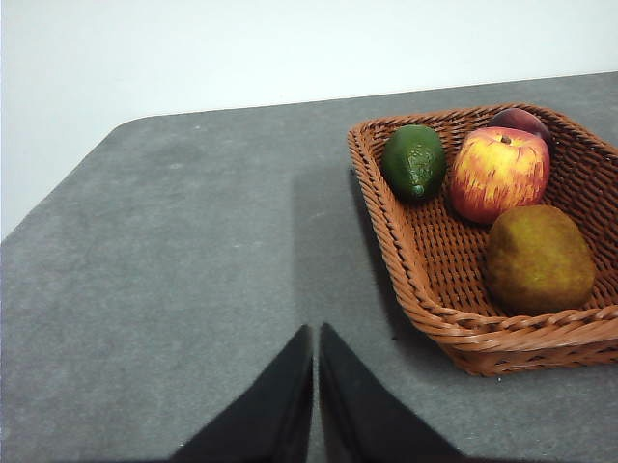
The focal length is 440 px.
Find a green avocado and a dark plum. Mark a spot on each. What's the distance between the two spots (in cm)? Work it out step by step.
Green avocado: pixel (415, 158), depth ≈ 36.1 cm
Dark plum: pixel (522, 120), depth ≈ 36.9 cm
Offset in the image plane ≈ 9.7 cm
Depth offset = 36.9 - 36.1 = 0.8 cm
Distance = √(offset in the image plane² + depth offset²) = √(9.7² + 0.8²) = 9.7 cm
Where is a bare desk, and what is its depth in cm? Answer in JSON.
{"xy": [174, 269], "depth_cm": 35.2}
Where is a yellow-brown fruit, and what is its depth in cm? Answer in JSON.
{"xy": [539, 259], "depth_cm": 24.6}
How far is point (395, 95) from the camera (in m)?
0.704
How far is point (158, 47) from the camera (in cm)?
64.6
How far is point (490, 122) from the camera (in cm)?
38.3
